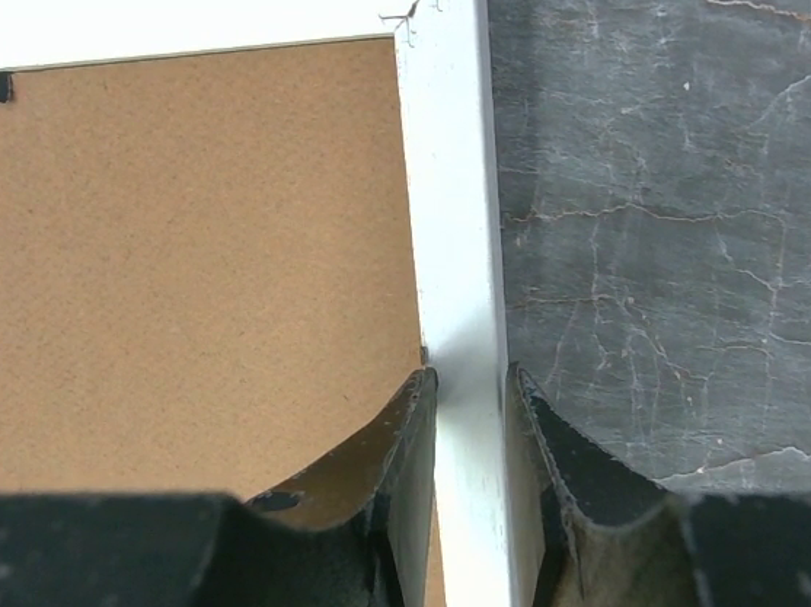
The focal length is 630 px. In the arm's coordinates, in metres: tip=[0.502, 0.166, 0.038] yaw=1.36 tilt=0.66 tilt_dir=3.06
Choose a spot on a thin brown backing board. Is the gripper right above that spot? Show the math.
Thin brown backing board: at (139, 293)
Going straight down, the gripper lands at: (472, 375)
Gap right in the image ≈ -0.088 m
Gap up in the image ≈ 0.017 m
Image right, in the arm's axes = (cos(yaw), sin(yaw)) = (cos(1.36), sin(1.36)) = (0.209, 0.978)
Image up, in the arm's axes = (-sin(yaw), cos(yaw)) = (-0.978, 0.209)
Move = gap right × image right + gap up × image up = -0.088 × (0.209, 0.978) + 0.017 × (-0.978, 0.209) = (-0.035, -0.083) m
Goal = tip + move = (0.502, 0.166) + (-0.035, -0.083) = (0.467, 0.083) m
Length of the move = √((-0.035)² + (-0.083)²) = 0.090 m
Lined up (within 0.02 m)? 0.090 ≥ 0.02, so no
